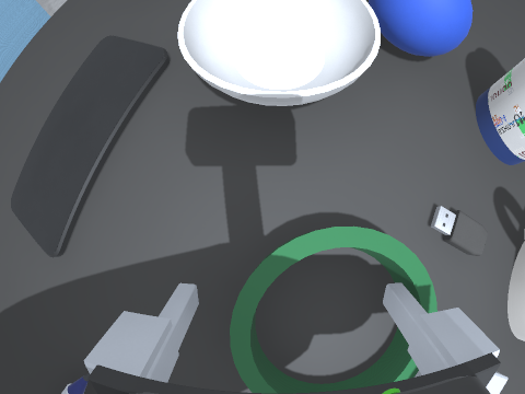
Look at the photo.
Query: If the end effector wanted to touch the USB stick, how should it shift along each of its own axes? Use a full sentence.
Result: The hand-frame displacement from the fingertips to the USB stick is 3.6 inches right, 0.9 inches up and 0.4 inches forward.
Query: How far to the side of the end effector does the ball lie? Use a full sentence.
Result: Compared with the fingertips, the ball sits off to the side by 2.7 inches right.
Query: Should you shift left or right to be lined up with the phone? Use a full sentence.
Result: Compared with the jaws, the phone is off to the left.
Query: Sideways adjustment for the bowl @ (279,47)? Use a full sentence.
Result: Centering the tool tip on the bowl @ (279,47) calls for a sideways translation of 0.2 inches left.
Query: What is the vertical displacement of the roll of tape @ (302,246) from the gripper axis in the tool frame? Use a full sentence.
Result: Seen from the wrist camera, the roll of tape sits off the gripper axis vertically, at 1.0 inches up.
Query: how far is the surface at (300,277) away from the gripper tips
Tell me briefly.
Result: Distance from the fingertips to the surface at (300,277): 0.6 inches.
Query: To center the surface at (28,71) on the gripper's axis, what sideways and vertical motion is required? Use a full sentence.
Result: The lateral and vertical move bringing the gripper in line with the surface at (28,71) is 9.6 inches left and 6.0 inches up.
